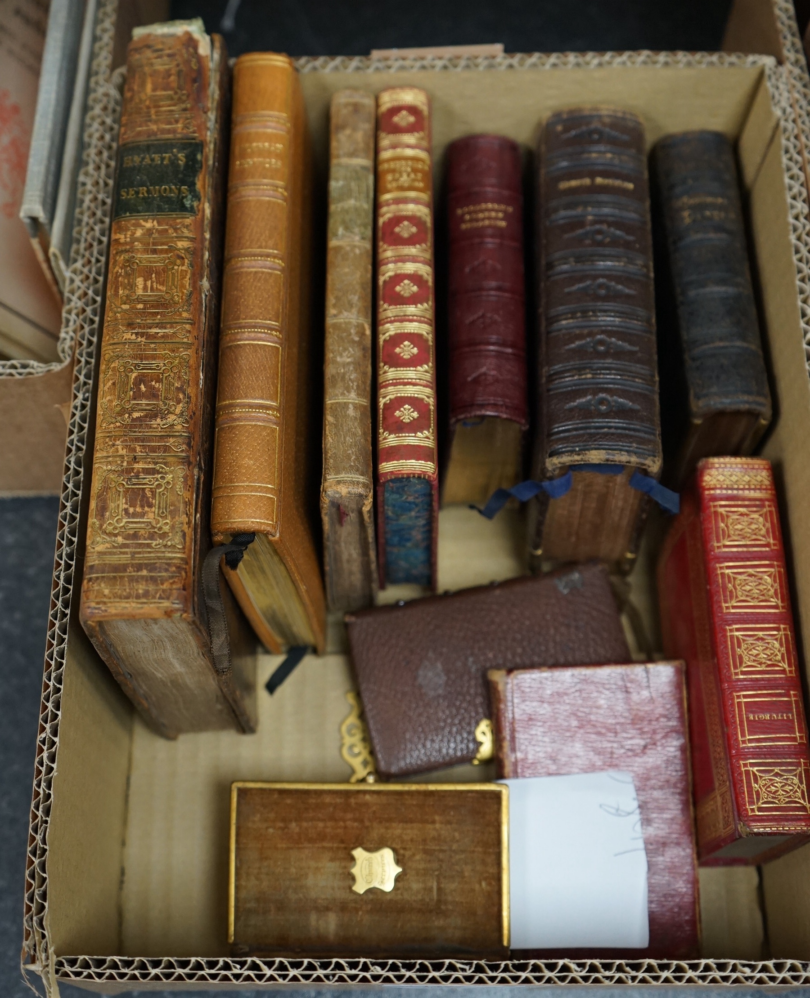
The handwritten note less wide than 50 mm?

no

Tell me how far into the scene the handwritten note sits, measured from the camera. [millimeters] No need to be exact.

507

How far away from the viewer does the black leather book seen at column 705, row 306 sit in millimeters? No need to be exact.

521

